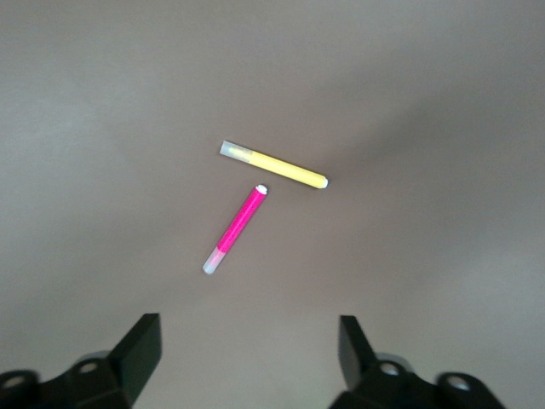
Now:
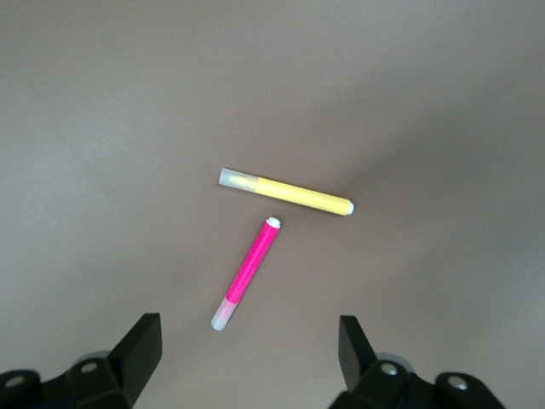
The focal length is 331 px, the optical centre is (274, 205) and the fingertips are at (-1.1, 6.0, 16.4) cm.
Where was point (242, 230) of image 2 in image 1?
[235, 193]
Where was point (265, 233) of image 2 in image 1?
[254, 198]
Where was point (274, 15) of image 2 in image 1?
[278, 15]
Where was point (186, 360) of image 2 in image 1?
[178, 297]
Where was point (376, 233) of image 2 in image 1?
[345, 205]
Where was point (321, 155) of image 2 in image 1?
[306, 137]
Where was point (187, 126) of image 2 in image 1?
[197, 102]
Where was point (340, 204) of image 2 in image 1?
[317, 179]
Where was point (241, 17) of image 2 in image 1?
[250, 14]
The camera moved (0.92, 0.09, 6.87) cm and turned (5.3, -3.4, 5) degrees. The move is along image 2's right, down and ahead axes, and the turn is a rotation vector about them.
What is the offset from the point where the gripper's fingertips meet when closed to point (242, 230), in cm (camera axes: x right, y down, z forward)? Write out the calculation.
In image 1: (235, 193)
Lens distortion: small
Without the rotation = (235, 193) rotated by (-5.3, 3.4, -5) degrees = (255, 226)
Parallax in x = 255 − 242 = 13 px
Pixels from centre = 255 − 274 = -19 px
Depth = (focal length × move right − pixels from centre × move ahead) ÷ parallax = (331 × 0.92 − (-19) × 6.87) ÷ 13 = (304.52 − (-130.53)) ÷ 13 = 435.05 ÷ 13 = 33.5 cm
Right of the camera = (x − centre x) × depth ÷ focal length = (242 − 274) × 33.5 ÷ 331 = -3.2 cm
Down from the camera = (y − centre y) × depth ÷ focal length = (230 − 205) × 33.5 ÷ 331 = 2.5 cm
From the fingertips = (right, down, depth) − fingertips = (-3.2, 2.5, 33.5) − (-1.1, 6.0, 16.4) = (-2.1, -3.5, 17.1) cm
Between the fingers? no
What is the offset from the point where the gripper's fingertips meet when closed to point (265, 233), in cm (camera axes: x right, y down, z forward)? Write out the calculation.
In image 1: (254, 198)
Lens distortion: small
Without the rotation = (254, 198) rotated by (-5.3, 3.4, -5) degrees = (274, 230)
Parallax in x = 274 − 265 = 9 px, too small to triangulate
Depth ≈ 32.9 cm
Right of the camera = (x − centre x) × depth ÷ focal length = (265 − 274) × 32.9 ÷ 331 = -0.9 cm
Down from the camera = (y − centre y) × depth ÷ focal length = (233 − 205) × 32.9 ÷ 331 = 2.8 cm
From the fingertips = (right, down, depth) − fingertips = (-0.9, 2.8, 32.9) − (-1.1, 6.0, 16.4) = (0.2, -3.2, 16.5) cm
Between the fingers? no
